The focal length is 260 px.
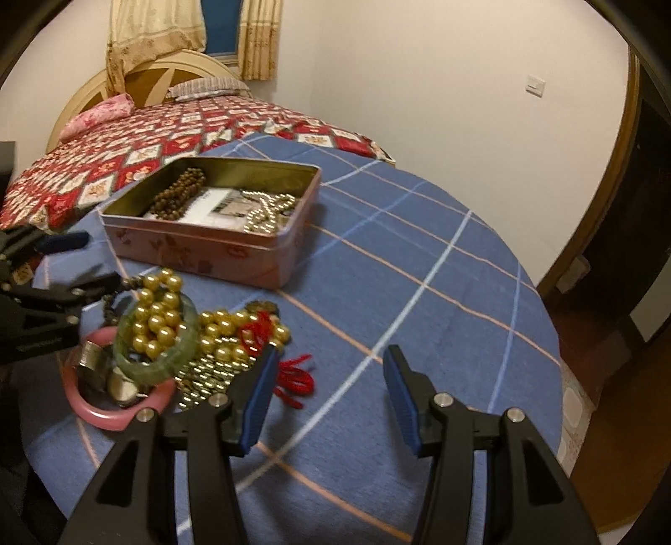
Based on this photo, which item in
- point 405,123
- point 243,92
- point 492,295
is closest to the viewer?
point 492,295

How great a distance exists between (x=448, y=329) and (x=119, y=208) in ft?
1.10

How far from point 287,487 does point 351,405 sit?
6.1 cm

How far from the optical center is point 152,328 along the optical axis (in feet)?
0.41

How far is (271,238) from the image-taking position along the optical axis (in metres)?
0.16

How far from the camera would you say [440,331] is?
18.3cm

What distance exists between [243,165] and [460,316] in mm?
285

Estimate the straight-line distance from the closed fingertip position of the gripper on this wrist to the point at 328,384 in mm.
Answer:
29

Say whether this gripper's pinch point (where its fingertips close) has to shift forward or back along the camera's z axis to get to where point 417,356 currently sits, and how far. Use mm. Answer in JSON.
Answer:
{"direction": "forward", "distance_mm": 37}

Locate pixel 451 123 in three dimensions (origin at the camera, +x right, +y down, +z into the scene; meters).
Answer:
(0.672, -0.880, 1.066)

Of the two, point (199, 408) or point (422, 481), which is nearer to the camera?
point (199, 408)

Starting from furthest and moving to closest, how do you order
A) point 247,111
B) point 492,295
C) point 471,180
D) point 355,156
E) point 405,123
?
point 405,123, point 471,180, point 247,111, point 355,156, point 492,295

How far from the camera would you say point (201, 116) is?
2.453 ft

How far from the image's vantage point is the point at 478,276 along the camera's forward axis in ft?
0.77

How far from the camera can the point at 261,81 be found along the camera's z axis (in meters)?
1.74

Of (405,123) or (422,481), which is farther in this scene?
(405,123)

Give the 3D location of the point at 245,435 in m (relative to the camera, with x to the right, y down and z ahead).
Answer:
(-0.025, 0.045, 0.065)

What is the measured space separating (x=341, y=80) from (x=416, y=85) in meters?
0.81

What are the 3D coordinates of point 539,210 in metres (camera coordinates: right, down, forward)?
(0.973, -0.347, 0.845)

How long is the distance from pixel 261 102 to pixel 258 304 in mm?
1422

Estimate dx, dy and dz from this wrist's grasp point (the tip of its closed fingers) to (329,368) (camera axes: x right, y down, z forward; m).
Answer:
(0.000, 0.015, 0.025)

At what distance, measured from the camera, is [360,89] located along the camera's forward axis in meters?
1.50

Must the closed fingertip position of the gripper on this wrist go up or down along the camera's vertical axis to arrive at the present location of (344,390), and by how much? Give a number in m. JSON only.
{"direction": "down", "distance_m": 0.026}

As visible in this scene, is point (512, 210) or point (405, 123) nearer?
point (512, 210)

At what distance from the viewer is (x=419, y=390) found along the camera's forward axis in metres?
0.08

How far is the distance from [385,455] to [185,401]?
0.11 m

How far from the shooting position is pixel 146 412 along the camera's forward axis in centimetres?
6.3
